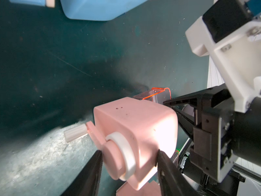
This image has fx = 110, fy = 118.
Required end-effector translation to the sharpener at column 136, row 128, in centimeters? Reply in plain English.
The move is 0.5 cm to the right, 2.9 cm up and 0.1 cm forward.
